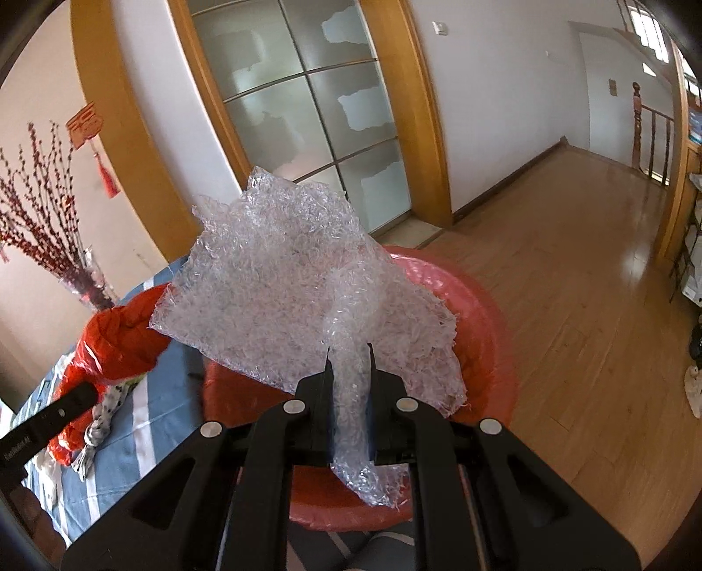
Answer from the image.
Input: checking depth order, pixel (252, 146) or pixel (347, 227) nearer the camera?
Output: pixel (347, 227)
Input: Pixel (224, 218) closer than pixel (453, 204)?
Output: yep
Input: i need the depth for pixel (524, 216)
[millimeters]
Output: 1489
